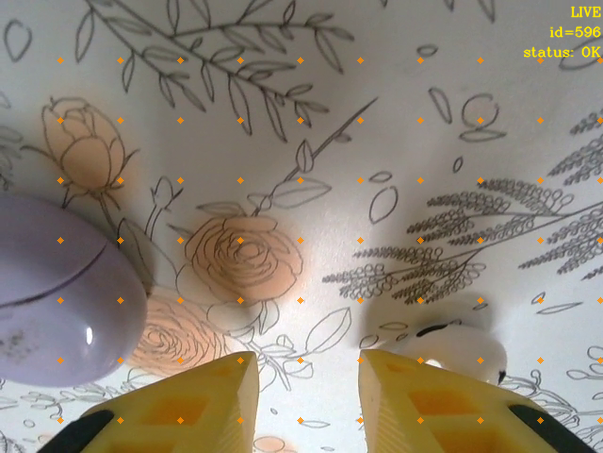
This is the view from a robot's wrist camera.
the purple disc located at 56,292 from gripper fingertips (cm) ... 5.9
